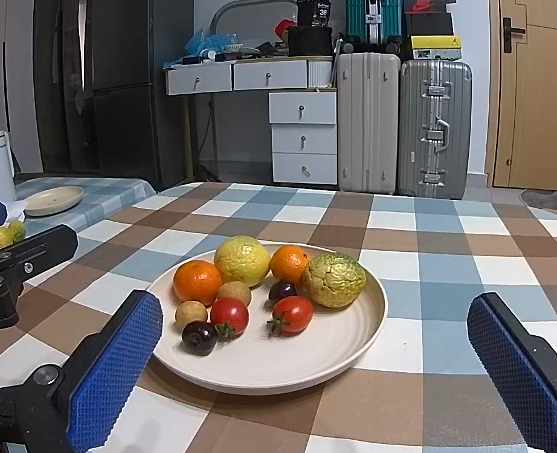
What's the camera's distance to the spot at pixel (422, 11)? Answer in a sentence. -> The camera is 179 cm from the spot at pixel (422, 11).
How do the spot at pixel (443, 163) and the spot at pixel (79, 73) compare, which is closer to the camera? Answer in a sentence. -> The nearer one is the spot at pixel (443, 163).
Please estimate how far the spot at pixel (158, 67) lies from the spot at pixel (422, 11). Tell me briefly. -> 170 cm
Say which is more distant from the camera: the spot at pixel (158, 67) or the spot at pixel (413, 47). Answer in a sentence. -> I think the spot at pixel (158, 67).
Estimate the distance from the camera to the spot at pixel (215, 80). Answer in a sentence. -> I'd say 202 cm.
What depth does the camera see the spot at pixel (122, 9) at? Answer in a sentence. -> That's 205 cm.
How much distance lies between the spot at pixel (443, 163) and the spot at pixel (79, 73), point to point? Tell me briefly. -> 267 cm
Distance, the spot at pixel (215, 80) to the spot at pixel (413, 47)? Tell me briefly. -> Just about 114 cm.
